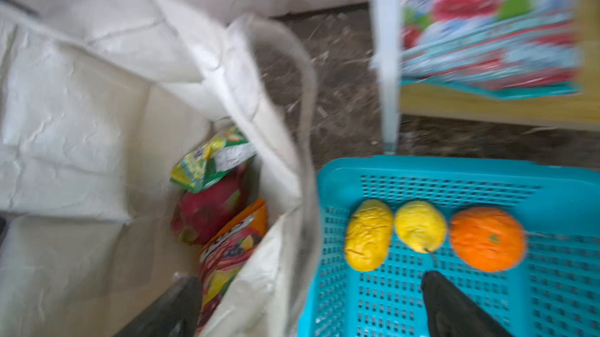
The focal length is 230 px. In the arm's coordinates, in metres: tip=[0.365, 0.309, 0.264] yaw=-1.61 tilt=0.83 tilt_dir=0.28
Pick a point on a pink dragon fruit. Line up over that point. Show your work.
Pink dragon fruit: at (208, 210)
Spot straight below the gripper: (363, 249)
Error right in the picture ≈ -0.198 m
Error up in the picture ≈ 0.045 m
Picture right, in the arm's axes = (cos(yaw), sin(yaw)) = (cos(-1.61), sin(-1.61)) = (-0.039, -0.999)
Picture up, in the arm's axes = (-sin(yaw), cos(yaw)) = (0.999, -0.039)
Move = error right × picture right + error up × picture up = -0.198 × (-0.039, -0.999) + 0.045 × (0.999, -0.039) = (0.053, 0.196) m
Target = tip + move = (0.365, 0.309) + (0.053, 0.196) = (0.418, 0.505) m
Distance to move = √(0.053² + 0.196²) = 0.203 m
Lined up already (within 0.02 m)? 0.203 ≥ 0.02, so no
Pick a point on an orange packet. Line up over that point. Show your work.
Orange packet: at (233, 246)
Spot straight below the gripper: (363, 249)
Error right in the picture ≈ -0.150 m
Error up in the picture ≈ 0.004 m
Picture right, in the arm's axes = (cos(yaw), sin(yaw)) = (cos(-1.61), sin(-1.61)) = (-0.039, -0.999)
Picture up, in the arm's axes = (-sin(yaw), cos(yaw)) = (0.999, -0.039)
Move = error right × picture right + error up × picture up = -0.150 × (-0.039, -0.999) + 0.004 × (0.999, -0.039) = (0.010, 0.150) m
Target = tip + move = (0.365, 0.309) + (0.010, 0.150) = (0.375, 0.459) m
Distance to move = √(0.010² + 0.150²) = 0.150 m
Lined up already (within 0.02 m)? 0.150 ≥ 0.02, so no
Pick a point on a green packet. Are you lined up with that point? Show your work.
Green packet: at (212, 161)
Spot straight below the gripper: (363, 249)
Error right in the picture ≈ -0.178 m
Error up in the picture ≈ 0.102 m
Picture right, in the arm's axes = (cos(yaw), sin(yaw)) = (cos(-1.61), sin(-1.61)) = (-0.039, -0.999)
Picture up, in the arm's axes = (-sin(yaw), cos(yaw)) = (0.999, -0.039)
Move = error right × picture right + error up × picture up = -0.178 × (-0.039, -0.999) + 0.102 × (0.999, -0.039) = (0.109, 0.174) m
Target = tip + move = (0.365, 0.309) + (0.109, 0.174) = (0.474, 0.483) m
Distance to move = √(0.109² + 0.174²) = 0.205 m
Lined up (within 0.02 m)? 0.205 ≥ 0.02, so no
